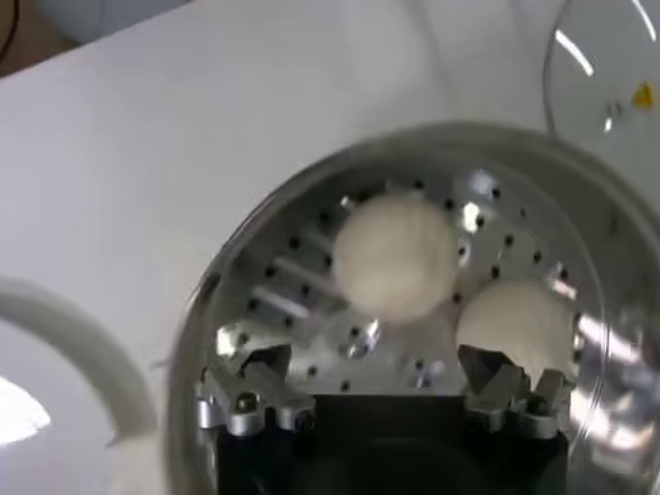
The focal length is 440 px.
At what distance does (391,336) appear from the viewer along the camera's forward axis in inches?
11.47

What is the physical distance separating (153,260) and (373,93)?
25.6 cm

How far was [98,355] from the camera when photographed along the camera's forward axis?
0.413 m

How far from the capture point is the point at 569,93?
1.451 ft

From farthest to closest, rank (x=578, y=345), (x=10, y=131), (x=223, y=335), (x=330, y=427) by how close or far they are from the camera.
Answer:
(x=10, y=131), (x=578, y=345), (x=223, y=335), (x=330, y=427)

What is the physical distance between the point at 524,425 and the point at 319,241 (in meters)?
0.163

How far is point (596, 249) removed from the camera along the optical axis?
0.946 feet

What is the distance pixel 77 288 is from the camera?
403 mm

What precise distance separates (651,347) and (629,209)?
10.7 cm

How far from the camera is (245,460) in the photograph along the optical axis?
0.453 ft

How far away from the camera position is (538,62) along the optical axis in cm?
43.6

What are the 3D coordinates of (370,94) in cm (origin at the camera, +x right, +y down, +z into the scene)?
(3.9, -14.5, 41.7)

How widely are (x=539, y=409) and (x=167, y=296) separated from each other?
0.347 meters

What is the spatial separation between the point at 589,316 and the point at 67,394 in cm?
43.7

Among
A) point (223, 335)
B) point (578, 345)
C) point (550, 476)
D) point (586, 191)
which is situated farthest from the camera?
point (578, 345)

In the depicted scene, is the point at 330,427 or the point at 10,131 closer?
the point at 330,427

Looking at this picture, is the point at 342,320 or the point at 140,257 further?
the point at 140,257

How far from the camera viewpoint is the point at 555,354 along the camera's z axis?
0.258 metres

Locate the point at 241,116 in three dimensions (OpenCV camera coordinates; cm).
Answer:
(-8.0, -11.9, 40.4)

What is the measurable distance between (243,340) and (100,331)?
20.2cm

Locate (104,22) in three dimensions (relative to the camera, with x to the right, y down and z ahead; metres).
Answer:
(-0.426, -0.425, 0.854)

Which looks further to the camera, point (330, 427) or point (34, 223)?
point (34, 223)

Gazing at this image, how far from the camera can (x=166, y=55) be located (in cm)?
39.1
